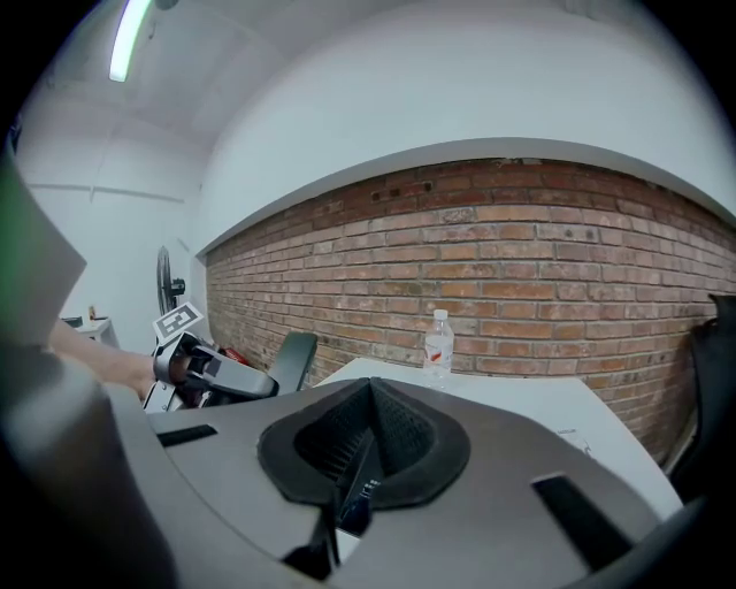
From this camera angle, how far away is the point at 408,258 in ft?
1.895

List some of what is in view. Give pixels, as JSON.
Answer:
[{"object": "water bottle", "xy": [437, 342]}]

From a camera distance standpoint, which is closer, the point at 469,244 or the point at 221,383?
the point at 221,383

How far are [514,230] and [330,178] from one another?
2.120 feet

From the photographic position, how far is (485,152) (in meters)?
0.372

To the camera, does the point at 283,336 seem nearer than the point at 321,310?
No

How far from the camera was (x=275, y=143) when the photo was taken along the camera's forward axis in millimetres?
705

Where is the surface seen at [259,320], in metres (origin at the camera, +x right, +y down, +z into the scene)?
(-0.739, 0.183, 1.050)

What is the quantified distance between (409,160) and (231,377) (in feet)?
2.156

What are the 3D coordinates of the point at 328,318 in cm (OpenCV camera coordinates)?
(-18.1, 11.1, 75.4)

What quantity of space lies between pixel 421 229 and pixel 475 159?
0.317m

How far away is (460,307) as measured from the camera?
50.7 cm

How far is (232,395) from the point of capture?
135mm

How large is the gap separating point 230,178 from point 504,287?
5.968 feet

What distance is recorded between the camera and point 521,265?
417mm

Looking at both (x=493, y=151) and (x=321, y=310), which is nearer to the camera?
(x=493, y=151)

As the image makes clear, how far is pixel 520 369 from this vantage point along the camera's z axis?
1.371 feet

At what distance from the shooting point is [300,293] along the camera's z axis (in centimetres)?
83.3
